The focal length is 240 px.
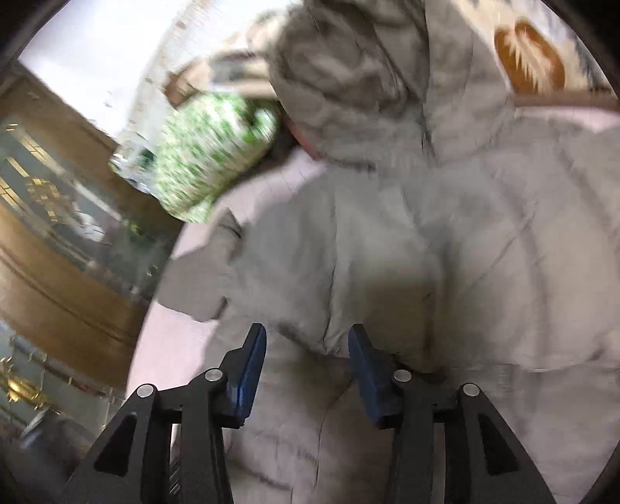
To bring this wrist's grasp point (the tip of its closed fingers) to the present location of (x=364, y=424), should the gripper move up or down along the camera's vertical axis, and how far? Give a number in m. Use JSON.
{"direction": "down", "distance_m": 0.063}

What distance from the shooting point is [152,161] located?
0.773m

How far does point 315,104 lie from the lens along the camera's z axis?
24.8cm

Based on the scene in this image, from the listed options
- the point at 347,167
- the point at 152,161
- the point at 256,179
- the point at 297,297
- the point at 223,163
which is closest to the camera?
the point at 297,297

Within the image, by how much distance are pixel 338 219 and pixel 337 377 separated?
6.12 inches

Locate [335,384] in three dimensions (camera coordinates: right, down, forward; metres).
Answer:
(0.020, 0.082, 0.151)

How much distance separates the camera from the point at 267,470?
133mm

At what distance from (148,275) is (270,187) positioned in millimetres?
848

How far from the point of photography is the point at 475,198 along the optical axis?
0.137 meters

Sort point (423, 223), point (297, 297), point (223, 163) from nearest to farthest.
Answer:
point (423, 223)
point (297, 297)
point (223, 163)

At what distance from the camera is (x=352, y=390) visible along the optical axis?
14.2 centimetres

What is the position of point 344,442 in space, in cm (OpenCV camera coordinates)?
(2.5, 11.3, 12.2)

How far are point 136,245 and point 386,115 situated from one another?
3.647 feet

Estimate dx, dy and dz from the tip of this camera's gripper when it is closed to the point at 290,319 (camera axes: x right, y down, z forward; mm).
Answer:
(-15, 10, 79)

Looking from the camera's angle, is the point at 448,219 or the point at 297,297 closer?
the point at 448,219

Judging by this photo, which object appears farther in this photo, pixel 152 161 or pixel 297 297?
pixel 152 161

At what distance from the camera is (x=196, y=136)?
38.0 centimetres

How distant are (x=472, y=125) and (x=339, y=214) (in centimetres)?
17.9

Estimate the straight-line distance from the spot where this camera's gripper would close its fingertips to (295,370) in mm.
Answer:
60

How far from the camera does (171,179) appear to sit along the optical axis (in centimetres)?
52.8

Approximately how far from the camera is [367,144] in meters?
0.261

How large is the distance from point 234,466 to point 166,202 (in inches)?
27.41

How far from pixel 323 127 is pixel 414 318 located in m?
0.258

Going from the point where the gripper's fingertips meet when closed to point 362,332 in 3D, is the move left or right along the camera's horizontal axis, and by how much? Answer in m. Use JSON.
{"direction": "right", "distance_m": 0.026}

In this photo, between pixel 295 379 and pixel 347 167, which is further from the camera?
pixel 347 167

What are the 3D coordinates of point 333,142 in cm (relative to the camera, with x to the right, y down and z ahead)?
(3.7, -16.8, 28.8)

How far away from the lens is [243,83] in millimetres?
303
